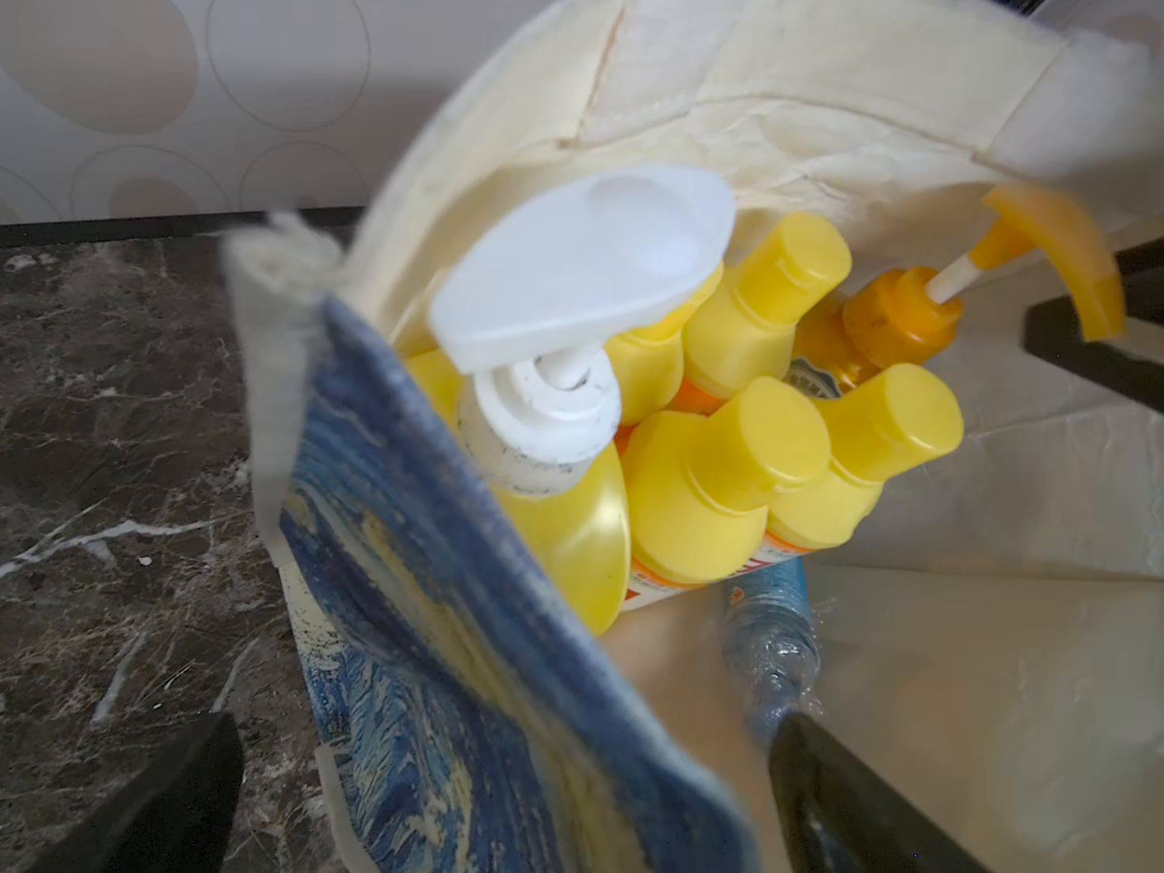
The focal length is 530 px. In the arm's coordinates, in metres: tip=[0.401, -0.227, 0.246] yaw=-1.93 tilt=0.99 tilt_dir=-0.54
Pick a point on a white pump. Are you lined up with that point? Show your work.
White pump: at (574, 272)
Spot straight below the gripper: (505, 741)
Error right in the picture ≈ -0.004 m
Error up in the picture ≈ 0.053 m
Picture right, in the arm's axes = (cos(yaw), sin(yaw)) = (cos(-1.93), sin(-1.93)) = (-0.352, -0.936)
Picture up, in the arm's axes = (-sin(yaw), cos(yaw)) = (0.936, -0.352)
Move = error right * picture right + error up * picture up = -0.004 * (-0.352, -0.936) + 0.053 * (0.936, -0.352) = (0.051, -0.015) m
Target = tip + move = (0.401, -0.227) + (0.051, -0.015) = (0.452, -0.242) m
Distance to move = sqrt(0.051^2 + (-0.015)^2) = 0.053 m
Lined up (within 0.02 m)? 0.053 >= 0.02, so no
